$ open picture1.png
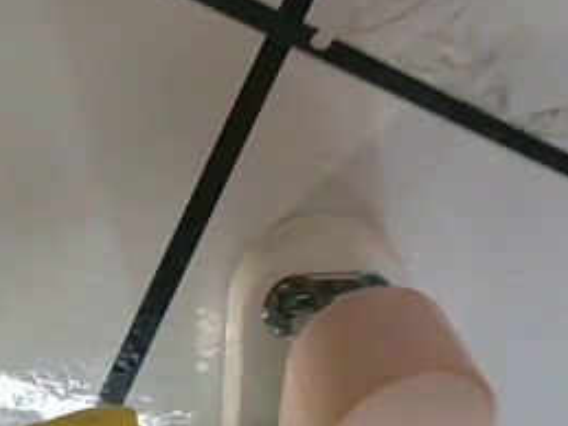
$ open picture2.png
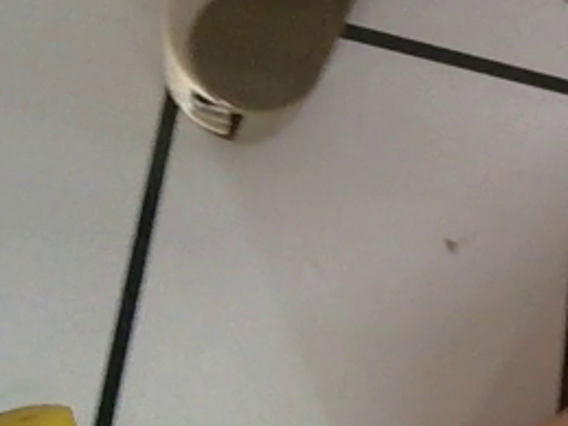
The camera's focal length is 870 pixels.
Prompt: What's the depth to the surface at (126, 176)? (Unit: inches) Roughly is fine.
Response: 7 in

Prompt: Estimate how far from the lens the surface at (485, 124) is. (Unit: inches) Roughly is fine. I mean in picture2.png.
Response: 8 in

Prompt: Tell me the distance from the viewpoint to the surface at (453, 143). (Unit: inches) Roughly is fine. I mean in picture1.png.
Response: 5 in

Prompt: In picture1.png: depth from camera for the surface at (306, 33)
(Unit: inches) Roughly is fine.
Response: 5 in

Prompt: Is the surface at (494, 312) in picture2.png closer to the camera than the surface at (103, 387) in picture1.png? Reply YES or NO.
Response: NO

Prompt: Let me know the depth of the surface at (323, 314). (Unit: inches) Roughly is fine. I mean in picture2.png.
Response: 7 in

